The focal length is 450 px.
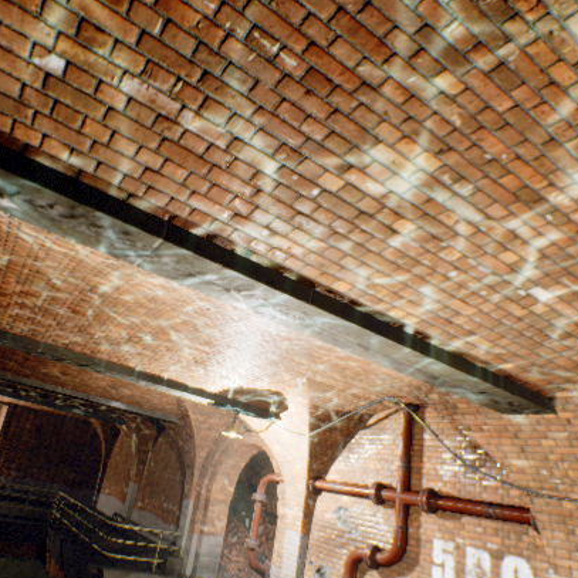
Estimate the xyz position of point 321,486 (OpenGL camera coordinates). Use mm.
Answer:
(614, -3925, -8866)

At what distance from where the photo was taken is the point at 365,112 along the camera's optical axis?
239 cm

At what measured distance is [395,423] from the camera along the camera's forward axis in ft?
27.3

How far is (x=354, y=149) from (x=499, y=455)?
5.09m

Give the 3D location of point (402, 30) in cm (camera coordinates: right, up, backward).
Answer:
(44, 105, -205)

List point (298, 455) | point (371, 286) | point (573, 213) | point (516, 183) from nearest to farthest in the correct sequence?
point (516, 183) → point (573, 213) → point (371, 286) → point (298, 455)

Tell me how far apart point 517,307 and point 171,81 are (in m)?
3.09

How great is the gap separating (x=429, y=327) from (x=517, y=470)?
311 centimetres

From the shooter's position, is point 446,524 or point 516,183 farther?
point 446,524

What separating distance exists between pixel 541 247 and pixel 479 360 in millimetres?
1675

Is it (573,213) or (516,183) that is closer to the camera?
(516,183)

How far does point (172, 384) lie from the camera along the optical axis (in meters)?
7.86

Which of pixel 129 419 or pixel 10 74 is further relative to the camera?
pixel 129 419

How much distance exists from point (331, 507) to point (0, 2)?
8.96 m

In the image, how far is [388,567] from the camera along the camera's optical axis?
7312mm

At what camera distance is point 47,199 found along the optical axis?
2631mm

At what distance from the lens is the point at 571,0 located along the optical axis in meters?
1.93

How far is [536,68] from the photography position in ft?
7.15

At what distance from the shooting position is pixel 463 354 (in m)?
4.53

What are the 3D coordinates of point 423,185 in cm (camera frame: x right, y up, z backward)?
(74, 57, -279)

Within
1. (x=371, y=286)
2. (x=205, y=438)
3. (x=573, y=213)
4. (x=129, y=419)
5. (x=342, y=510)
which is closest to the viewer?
(x=573, y=213)

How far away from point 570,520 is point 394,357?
320 cm

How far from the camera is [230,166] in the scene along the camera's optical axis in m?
2.64
